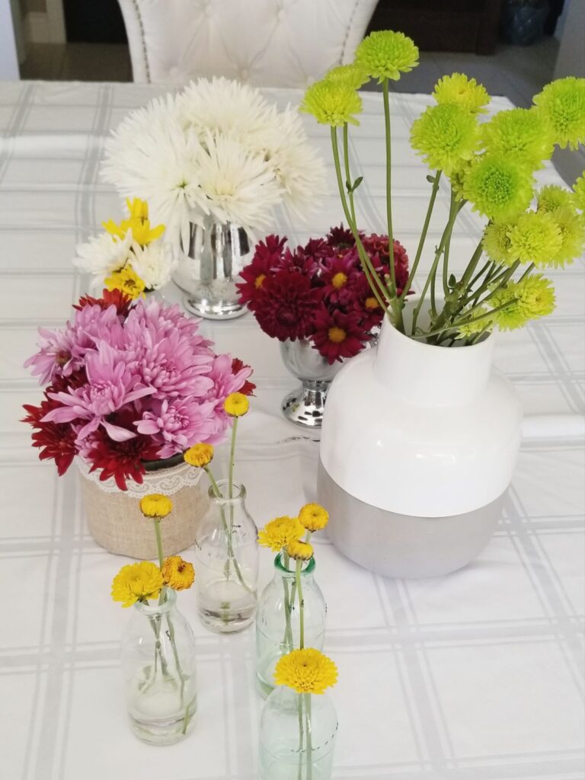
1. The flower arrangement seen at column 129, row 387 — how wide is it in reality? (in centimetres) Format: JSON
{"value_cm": 20.8}
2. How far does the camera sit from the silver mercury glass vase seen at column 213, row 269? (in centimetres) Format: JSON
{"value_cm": 158.3}
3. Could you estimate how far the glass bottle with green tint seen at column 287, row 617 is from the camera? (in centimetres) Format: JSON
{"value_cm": 105.1}
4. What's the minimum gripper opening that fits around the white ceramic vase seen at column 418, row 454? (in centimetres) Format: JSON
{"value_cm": 18.0}
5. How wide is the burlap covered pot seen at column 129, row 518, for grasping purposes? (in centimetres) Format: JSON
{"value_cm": 11.9}
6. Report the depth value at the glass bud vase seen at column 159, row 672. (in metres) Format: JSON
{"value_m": 1.080}
